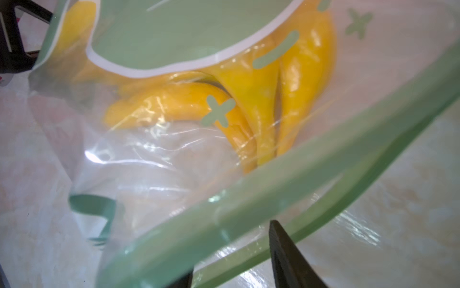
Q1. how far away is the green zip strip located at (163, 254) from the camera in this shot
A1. Close to 15 cm.

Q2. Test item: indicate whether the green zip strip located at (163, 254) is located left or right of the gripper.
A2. Left, no doubt.

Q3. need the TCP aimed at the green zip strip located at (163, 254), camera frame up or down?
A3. Direction: down.

